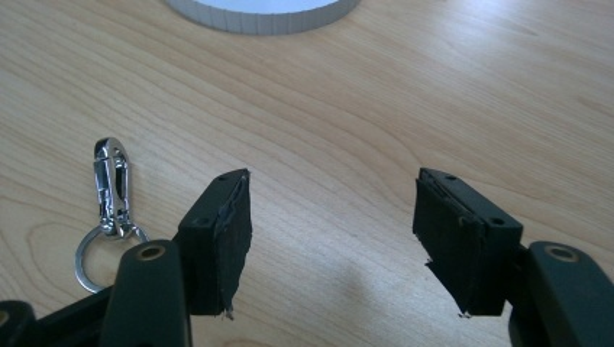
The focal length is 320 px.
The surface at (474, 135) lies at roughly 185 mm from the camera.
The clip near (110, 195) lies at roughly 130 mm from the camera.
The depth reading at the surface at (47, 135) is 161 mm.
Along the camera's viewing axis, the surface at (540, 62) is 222 mm out.
